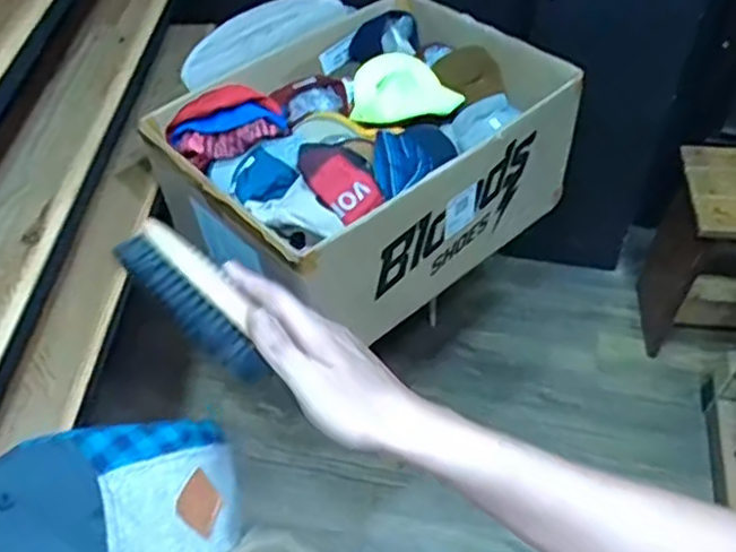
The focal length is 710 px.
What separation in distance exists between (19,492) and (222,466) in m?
0.128

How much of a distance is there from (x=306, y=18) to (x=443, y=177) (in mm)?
528

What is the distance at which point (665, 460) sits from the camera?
5.388ft

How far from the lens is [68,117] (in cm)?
118.4

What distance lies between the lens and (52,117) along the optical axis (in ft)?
3.918

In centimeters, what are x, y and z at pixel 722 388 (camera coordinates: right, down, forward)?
(80.8, 25.6, 162.0)

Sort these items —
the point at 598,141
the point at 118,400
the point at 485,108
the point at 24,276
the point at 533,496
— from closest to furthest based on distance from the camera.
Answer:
the point at 533,496 < the point at 24,276 < the point at 485,108 < the point at 118,400 < the point at 598,141

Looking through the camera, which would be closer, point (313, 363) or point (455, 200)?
point (313, 363)

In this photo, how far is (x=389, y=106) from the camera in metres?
1.394

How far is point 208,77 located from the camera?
1335 millimetres

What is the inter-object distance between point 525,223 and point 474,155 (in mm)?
379

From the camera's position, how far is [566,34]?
1.682 m

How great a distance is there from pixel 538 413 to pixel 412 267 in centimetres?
70.4

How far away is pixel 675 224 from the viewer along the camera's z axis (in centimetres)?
159.4

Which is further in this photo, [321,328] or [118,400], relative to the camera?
[118,400]

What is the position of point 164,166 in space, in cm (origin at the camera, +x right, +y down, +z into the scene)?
(-37.5, -20.1, 131.0)

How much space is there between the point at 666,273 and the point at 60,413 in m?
1.344

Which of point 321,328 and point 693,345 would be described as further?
point 693,345

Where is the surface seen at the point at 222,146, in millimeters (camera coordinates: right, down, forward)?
(-253, -224, 1233)

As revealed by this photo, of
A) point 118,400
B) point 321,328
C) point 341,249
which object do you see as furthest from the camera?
point 118,400

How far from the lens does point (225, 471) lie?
0.492m

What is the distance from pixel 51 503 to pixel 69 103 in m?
0.969

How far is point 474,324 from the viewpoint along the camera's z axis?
1920 mm
